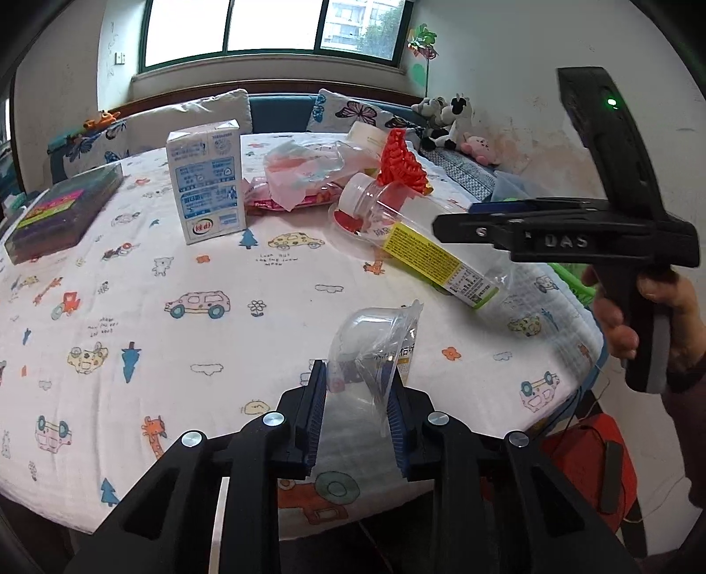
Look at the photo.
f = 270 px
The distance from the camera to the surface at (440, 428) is 7 cm.
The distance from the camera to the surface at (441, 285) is 24 cm.
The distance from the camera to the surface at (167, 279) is 19 cm.
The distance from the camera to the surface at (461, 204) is 38 cm.
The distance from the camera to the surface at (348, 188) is 21 cm.
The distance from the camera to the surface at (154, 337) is 15 cm.
